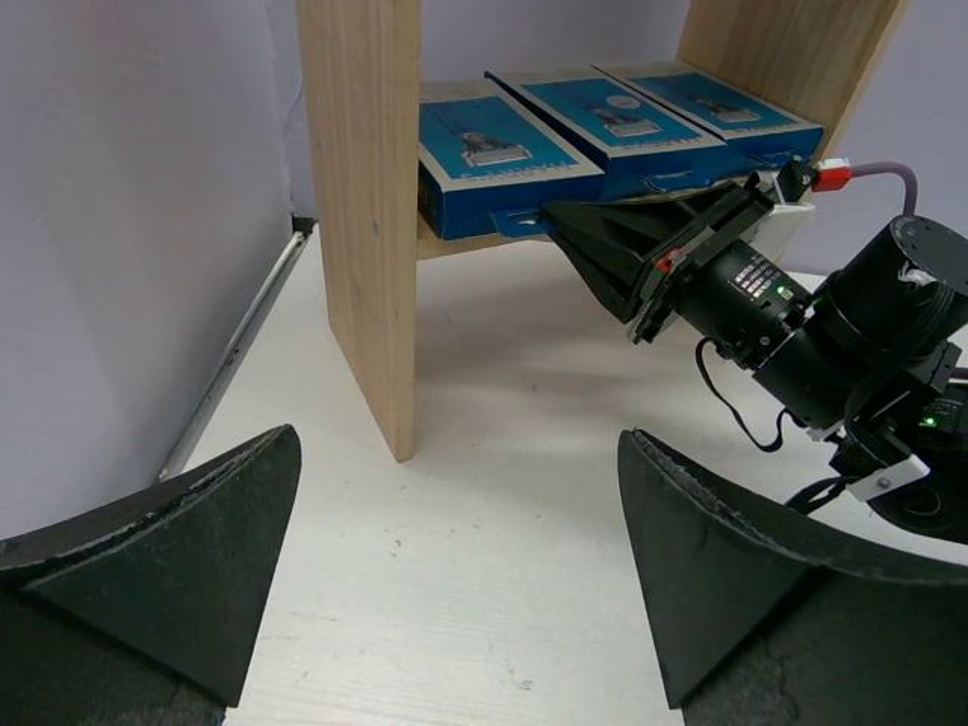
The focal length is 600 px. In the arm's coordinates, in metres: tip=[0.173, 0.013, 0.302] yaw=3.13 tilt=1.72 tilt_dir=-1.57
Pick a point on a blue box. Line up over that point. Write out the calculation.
Blue box: pixel (764, 135)
Spot straight below the gripper: below the picture
Gap right in the picture ≈ 0.226 m
Gap up in the picture ≈ 0.373 m
Picture right, in the arm's axes = (cos(yaw), sin(yaw)) = (cos(3.13), sin(3.13)) = (-1.000, 0.012)
Picture up, in the arm's axes = (-sin(yaw), cos(yaw)) = (-0.012, -1.000)
Move = gap right × picture right + gap up × picture up = 0.226 × (-1.000, 0.012) + 0.373 × (-0.012, -1.000) = (-0.230, -0.370) m
New position = tip + move = (0.173, 0.013) + (-0.230, -0.370) = (-0.057, -0.357) m
Distance to move = √((-0.230)² + (-0.370)²) = 0.436 m
Lined up already (within 0.02 m)? 0.436 ≥ 0.02, so no
